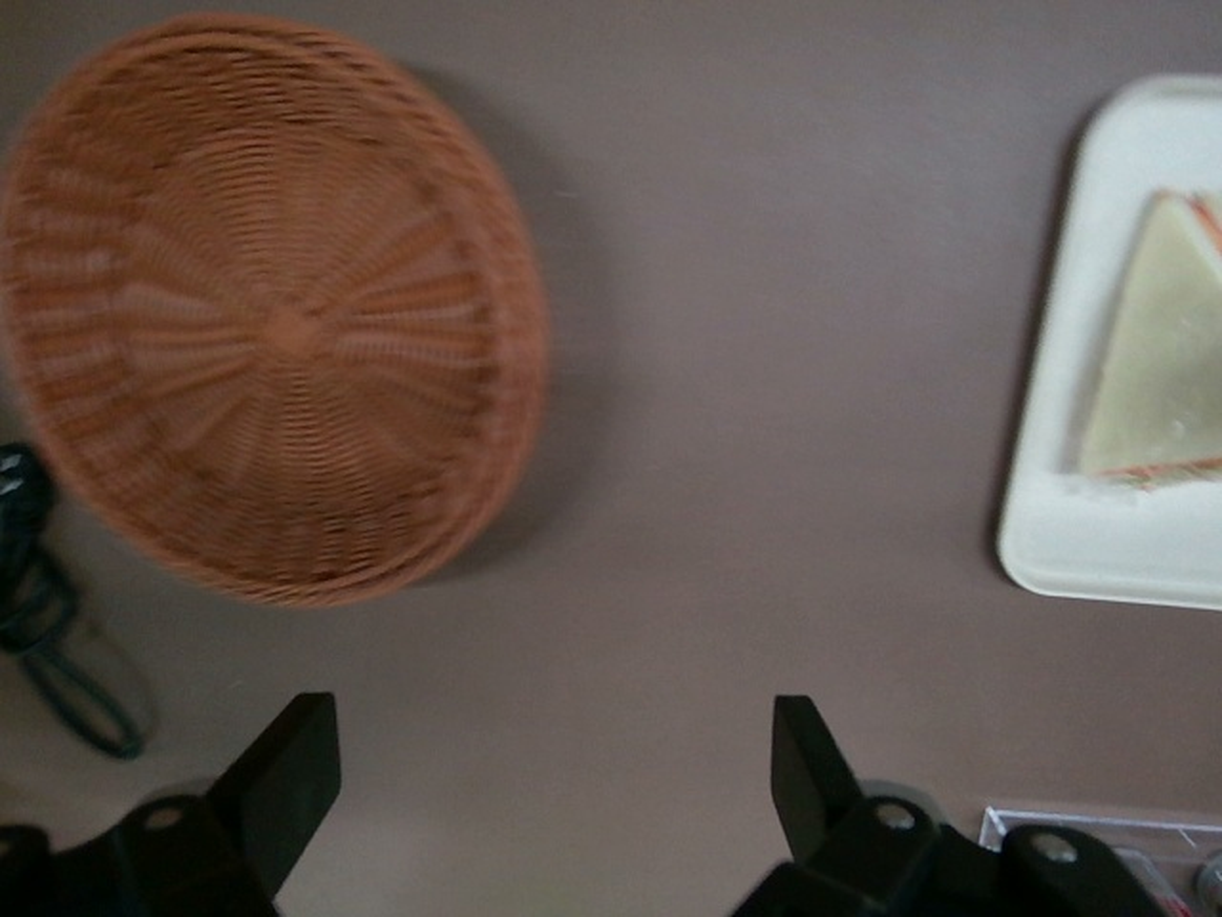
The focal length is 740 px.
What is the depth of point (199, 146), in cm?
39.0
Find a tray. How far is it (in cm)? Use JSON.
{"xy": [1108, 516], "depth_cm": 41.1}
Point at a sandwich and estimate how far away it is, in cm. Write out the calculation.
Location: (1156, 344)
Endpoints: (1149, 205), (1149, 488)
Size in the image = 488 - 205 = 283 px
True size ≈ 14.9 cm
Depth = focal length * true size / size in the image = 740 * 14.9 / 283 = 39.0 cm
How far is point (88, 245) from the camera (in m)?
0.395
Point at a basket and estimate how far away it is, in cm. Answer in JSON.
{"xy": [268, 308], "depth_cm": 41.0}
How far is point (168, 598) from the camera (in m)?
0.480
